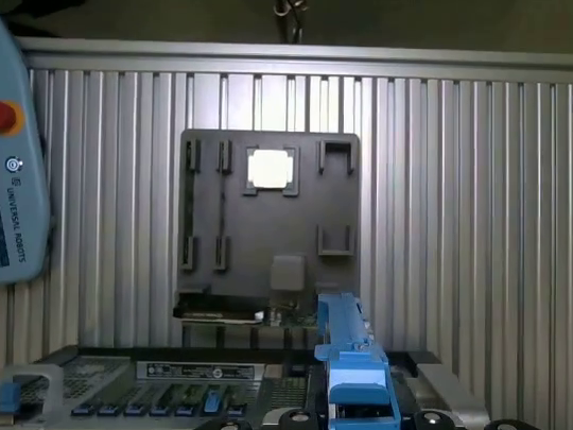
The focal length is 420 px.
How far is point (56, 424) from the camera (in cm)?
31.5
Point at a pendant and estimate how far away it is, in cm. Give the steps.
Pixel: (4, 173)
Endpoints: (16, 45), (16, 281)
Size in pixels = 281 - 45 = 236 px
Real size ≈ 25.3 cm
Depth = focal length · real size / size in pixels = 420 · 25.3 / 236 = 45.0 cm
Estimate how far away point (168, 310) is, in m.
0.478
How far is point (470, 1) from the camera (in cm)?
138.4
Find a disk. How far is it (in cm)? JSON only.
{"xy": [349, 360], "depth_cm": 11.6}
